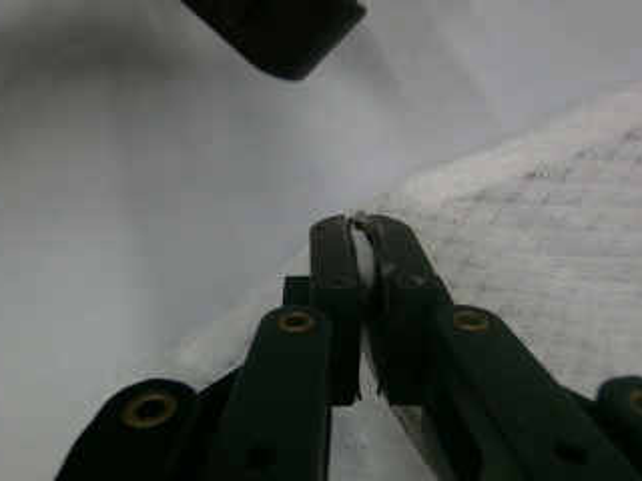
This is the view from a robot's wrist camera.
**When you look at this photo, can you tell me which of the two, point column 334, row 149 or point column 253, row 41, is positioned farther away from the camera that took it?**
point column 334, row 149

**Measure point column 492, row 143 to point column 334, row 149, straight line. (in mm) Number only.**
50

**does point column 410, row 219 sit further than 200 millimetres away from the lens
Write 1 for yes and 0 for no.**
0

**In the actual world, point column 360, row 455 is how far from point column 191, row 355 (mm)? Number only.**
59

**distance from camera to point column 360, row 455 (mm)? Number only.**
95

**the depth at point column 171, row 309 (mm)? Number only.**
139

